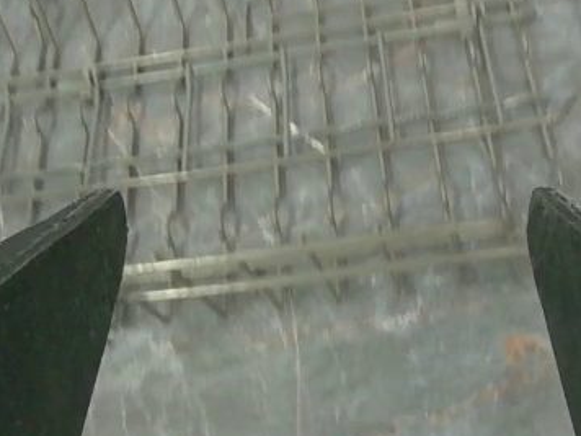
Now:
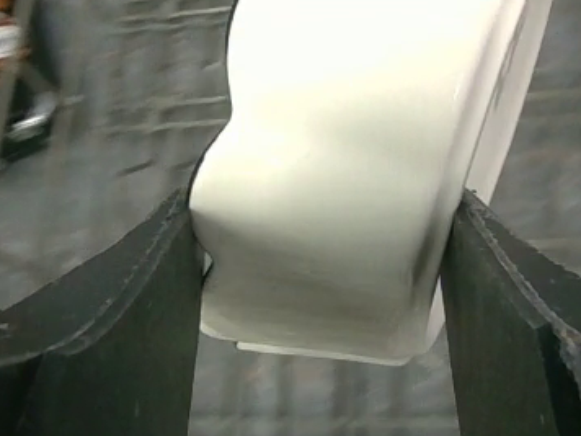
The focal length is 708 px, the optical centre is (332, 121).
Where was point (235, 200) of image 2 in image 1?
moved
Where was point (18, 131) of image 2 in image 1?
out of view
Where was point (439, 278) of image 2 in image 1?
moved
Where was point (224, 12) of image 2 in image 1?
out of view
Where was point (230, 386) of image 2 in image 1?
[90, 144]
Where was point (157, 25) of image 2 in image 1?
out of view
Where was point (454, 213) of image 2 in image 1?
on the gripper
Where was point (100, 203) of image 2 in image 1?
out of view
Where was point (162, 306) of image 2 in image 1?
on the gripper
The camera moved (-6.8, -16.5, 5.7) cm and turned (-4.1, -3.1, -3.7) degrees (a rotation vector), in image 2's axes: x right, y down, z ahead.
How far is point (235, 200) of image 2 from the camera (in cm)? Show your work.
Match in image 1: it moved, so can't triangulate
Depth: about 12.7 cm
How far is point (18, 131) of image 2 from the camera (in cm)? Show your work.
Match in image 1: out of view, so can't triangulate
Depth: about 42.1 cm
